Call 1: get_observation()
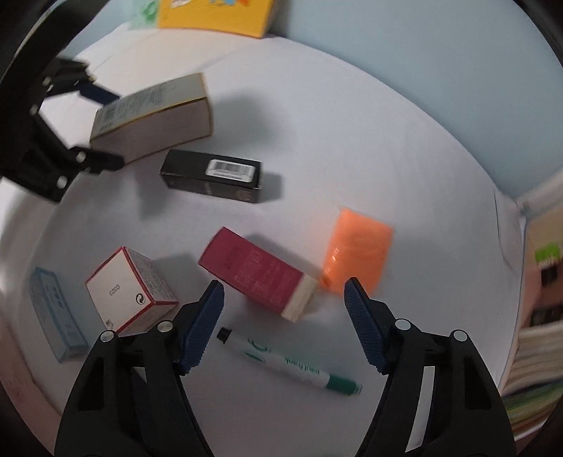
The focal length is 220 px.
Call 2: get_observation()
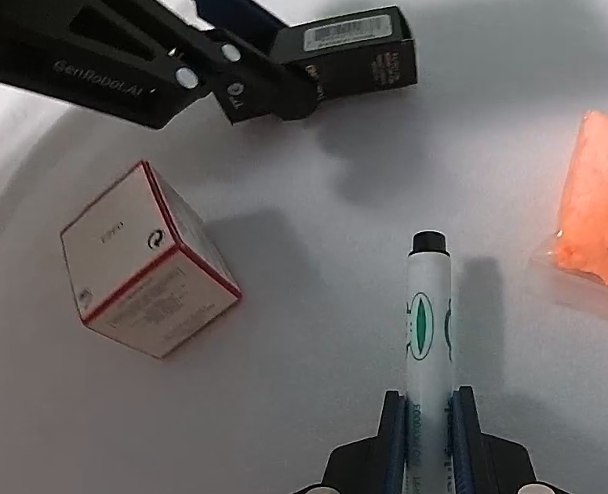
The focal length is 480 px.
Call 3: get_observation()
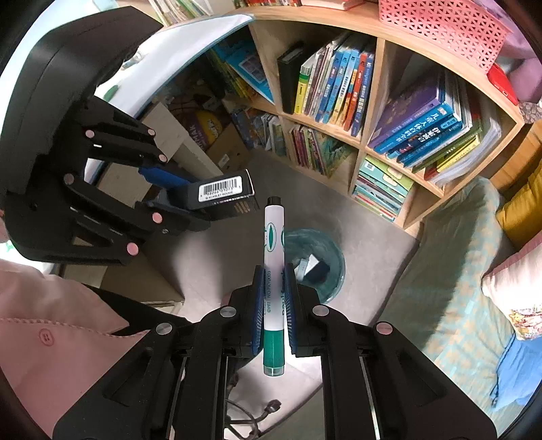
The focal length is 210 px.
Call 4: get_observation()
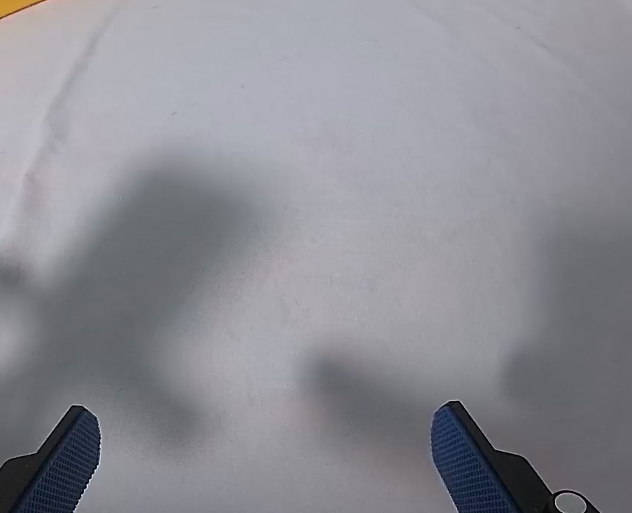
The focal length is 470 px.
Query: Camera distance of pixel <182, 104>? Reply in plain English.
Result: Approximately 28.3 centimeters.
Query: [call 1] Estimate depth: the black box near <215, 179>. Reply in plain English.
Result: About 13.8 centimeters from the camera.
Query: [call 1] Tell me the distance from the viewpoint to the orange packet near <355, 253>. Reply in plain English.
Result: About 14.1 centimeters from the camera.
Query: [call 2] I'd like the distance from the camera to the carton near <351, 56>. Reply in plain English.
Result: About 18.0 centimeters.
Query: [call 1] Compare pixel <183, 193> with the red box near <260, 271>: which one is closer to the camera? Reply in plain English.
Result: That's the red box near <260, 271>.
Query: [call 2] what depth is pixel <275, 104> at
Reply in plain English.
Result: Estimated at 18.3 centimeters.
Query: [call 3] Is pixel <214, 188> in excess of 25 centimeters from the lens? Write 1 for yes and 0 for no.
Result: 0
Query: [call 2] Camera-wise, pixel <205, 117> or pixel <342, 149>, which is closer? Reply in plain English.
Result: Closer: pixel <342, 149>
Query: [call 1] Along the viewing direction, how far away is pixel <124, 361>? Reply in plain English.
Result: The depth is 5.0 centimeters.
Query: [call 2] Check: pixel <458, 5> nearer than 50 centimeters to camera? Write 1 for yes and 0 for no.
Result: 1
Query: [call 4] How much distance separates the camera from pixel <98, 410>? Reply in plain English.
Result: About 19.2 centimeters.
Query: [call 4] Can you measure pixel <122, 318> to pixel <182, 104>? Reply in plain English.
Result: Looks like 14.9 centimeters.
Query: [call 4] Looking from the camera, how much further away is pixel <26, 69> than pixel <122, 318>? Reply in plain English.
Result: My estimate is 13.7 centimeters.
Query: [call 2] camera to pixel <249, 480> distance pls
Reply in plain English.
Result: Around 14.9 centimeters.
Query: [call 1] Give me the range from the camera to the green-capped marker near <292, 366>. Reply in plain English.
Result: Close to 12.2 centimeters.
